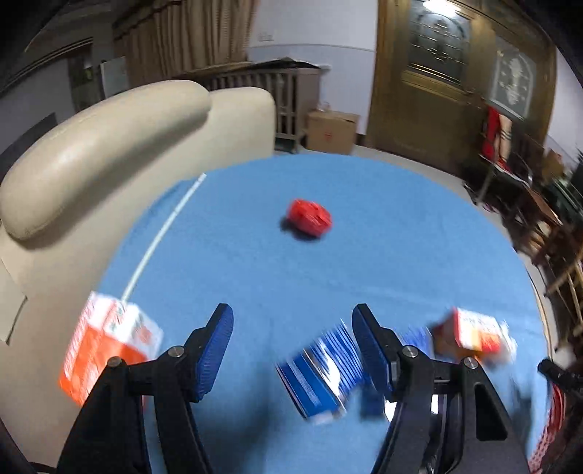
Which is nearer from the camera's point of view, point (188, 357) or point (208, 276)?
point (188, 357)

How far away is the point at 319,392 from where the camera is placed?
0.560ft

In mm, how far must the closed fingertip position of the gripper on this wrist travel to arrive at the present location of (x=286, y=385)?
118

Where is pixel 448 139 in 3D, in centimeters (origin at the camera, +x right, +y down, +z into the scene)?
(170.8, -119.3, 176.1)

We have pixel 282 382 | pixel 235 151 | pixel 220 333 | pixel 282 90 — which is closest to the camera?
pixel 220 333

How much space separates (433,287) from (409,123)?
2374 mm

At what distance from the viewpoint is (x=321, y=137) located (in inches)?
75.62

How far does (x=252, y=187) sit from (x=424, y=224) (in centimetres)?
34.8

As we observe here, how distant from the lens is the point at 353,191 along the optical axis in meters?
0.435

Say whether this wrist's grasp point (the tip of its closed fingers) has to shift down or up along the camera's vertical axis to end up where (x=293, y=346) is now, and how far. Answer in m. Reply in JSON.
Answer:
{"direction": "down", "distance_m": 0.069}

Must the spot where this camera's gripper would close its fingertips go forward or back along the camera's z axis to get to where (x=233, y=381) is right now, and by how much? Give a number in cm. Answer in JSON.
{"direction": "forward", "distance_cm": 6.4}

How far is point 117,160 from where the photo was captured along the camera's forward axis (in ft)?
0.903

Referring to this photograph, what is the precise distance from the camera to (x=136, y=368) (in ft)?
0.205

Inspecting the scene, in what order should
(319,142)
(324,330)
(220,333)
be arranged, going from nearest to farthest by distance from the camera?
(220,333), (324,330), (319,142)

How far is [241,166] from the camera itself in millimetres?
508

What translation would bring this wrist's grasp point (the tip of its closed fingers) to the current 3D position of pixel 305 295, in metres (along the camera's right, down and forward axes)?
(0.018, 0.021, 0.140)

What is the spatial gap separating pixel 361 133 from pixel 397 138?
1.360 feet

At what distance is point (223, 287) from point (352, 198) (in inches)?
11.43

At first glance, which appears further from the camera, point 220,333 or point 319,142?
point 319,142

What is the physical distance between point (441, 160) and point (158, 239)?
2717 mm

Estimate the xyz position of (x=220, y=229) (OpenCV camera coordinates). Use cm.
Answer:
(-11.3, -3.2, 34.9)

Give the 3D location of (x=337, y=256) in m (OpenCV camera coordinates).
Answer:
(0.067, 0.009, 0.314)

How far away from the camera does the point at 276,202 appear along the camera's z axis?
0.400 m

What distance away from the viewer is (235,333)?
233 mm

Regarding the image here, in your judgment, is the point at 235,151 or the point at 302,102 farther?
the point at 302,102

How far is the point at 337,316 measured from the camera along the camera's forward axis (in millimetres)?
250

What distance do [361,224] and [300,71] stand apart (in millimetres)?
1692
